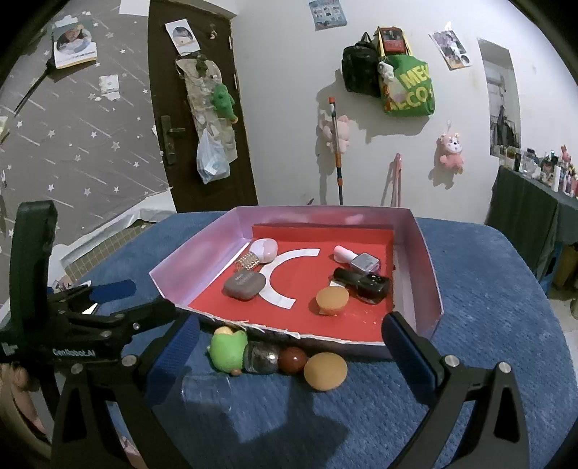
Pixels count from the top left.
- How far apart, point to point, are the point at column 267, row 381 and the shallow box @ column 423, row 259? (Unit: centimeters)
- Taking depth into account, the point at column 267, row 381 and the shallow box @ column 423, row 259 are 20.8 centimeters apart.
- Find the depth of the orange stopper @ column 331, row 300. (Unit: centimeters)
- The distance between the lens and the orange stopper @ column 331, row 300 is 24.0 centimeters.
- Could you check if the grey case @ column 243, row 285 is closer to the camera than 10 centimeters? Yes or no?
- no
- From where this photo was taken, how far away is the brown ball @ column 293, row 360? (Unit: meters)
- From the viewpoint of this photo, the brown ball @ column 293, row 360 is 0.180 meters away.
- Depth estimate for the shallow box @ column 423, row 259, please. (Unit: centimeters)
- From the viewpoint of this photo, the shallow box @ column 423, row 259 is 21.7 centimeters away.
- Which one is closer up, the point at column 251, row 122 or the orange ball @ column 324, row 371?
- In the depth comparison of the point at column 251, row 122 and the orange ball @ column 324, row 371, the closer one is the orange ball @ column 324, row 371.
